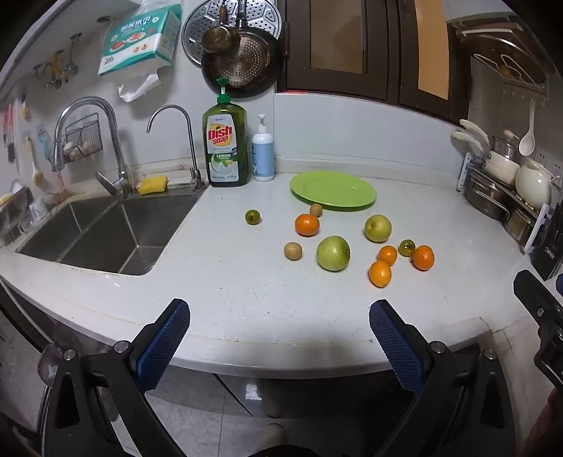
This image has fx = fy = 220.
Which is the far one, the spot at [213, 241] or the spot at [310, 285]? The spot at [213, 241].
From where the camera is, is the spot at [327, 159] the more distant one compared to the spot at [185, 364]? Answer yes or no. Yes.
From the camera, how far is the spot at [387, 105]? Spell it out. Twenty-one inches.
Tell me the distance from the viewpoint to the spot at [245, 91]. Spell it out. Twenty inches.
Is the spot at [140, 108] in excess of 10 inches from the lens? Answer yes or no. Yes.
